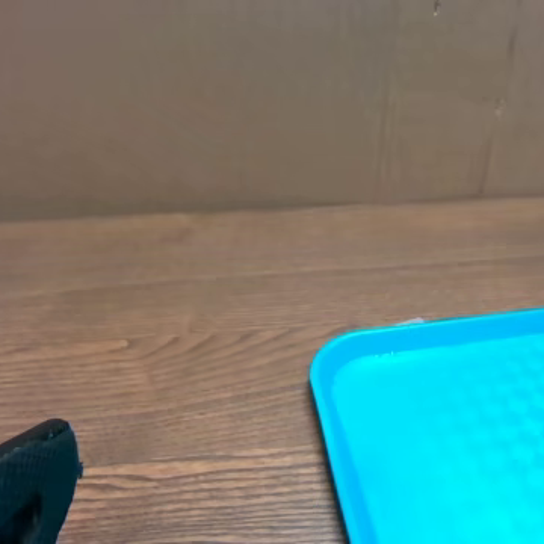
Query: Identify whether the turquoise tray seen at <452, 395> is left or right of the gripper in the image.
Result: right
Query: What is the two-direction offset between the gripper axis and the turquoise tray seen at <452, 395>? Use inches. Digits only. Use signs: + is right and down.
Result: 4, 6
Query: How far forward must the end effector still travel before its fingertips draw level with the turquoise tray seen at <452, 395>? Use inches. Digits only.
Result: 8
